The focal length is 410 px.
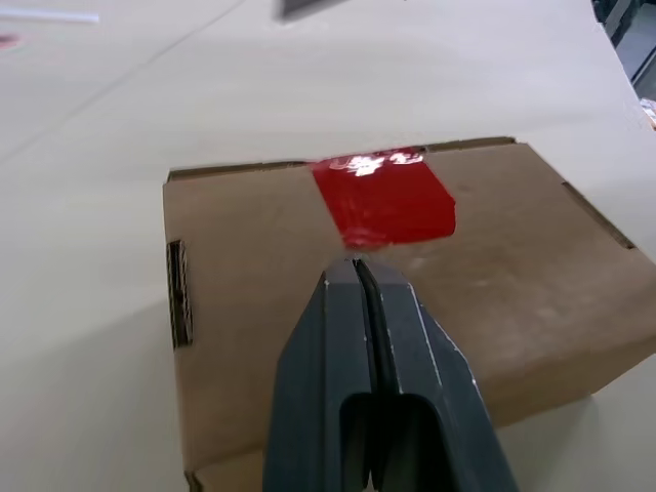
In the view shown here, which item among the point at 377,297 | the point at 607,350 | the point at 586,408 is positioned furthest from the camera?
the point at 586,408

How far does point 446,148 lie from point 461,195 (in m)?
0.03

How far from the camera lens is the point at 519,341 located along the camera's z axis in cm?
9.9

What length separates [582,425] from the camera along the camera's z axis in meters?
0.15

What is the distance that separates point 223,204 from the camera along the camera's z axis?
0.404ft

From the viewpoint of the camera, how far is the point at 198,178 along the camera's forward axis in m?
0.13

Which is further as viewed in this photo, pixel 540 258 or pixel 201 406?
pixel 540 258

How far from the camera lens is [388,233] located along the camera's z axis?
0.12 m

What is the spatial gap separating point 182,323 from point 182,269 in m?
0.02

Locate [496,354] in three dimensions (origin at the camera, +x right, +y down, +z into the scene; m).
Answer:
(0.040, 0.025, 0.096)

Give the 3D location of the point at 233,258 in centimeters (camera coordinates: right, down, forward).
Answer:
(-2.6, 0.3, 11.0)

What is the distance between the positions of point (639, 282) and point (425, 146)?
83mm

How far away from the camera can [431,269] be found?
113mm

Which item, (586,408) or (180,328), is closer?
(180,328)

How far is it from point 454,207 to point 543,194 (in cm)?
3.5

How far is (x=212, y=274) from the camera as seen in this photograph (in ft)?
0.35

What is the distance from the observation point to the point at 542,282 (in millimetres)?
111

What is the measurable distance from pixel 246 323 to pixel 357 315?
38mm

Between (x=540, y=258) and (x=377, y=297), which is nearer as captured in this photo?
(x=377, y=297)

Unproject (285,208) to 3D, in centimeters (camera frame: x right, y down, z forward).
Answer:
(-1.3, -1.2, 12.3)

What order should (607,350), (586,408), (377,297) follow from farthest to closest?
(586,408) > (607,350) > (377,297)

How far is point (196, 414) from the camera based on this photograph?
8.0 cm

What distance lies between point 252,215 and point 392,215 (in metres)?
0.04
